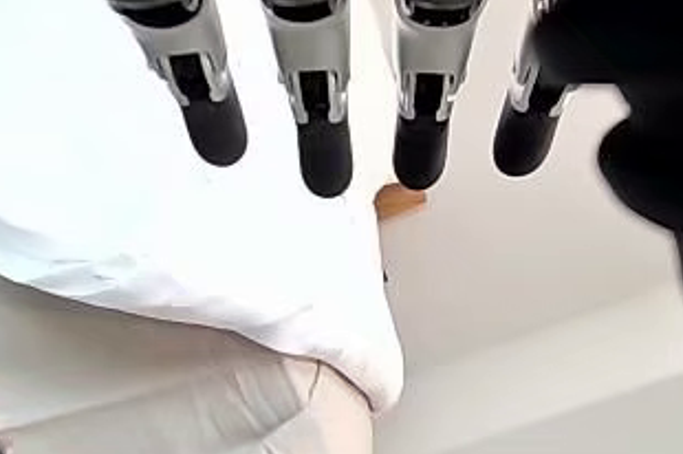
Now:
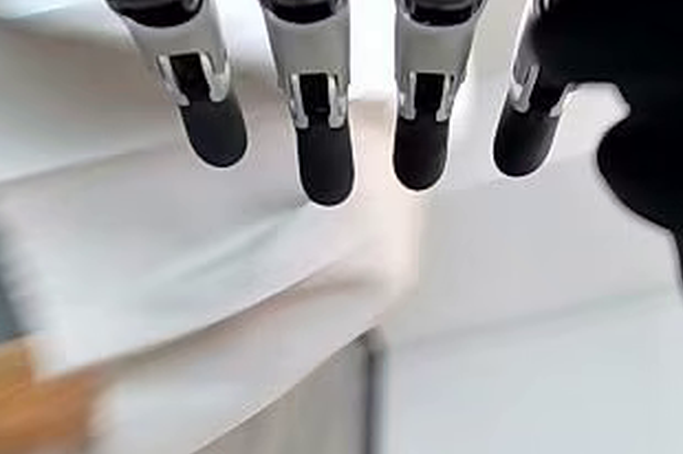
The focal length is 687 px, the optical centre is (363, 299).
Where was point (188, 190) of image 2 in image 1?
[173, 428]
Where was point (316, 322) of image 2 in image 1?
out of view
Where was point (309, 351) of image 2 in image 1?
out of view
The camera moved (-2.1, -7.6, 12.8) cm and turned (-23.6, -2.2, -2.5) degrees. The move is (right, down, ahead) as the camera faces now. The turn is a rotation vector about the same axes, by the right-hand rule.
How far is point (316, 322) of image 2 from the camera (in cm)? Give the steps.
In image 1: out of view, so can't triangulate
Depth ≈ 58.2 cm
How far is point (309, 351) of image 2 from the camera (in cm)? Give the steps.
In image 1: out of view, so can't triangulate
Depth ≈ 60.4 cm
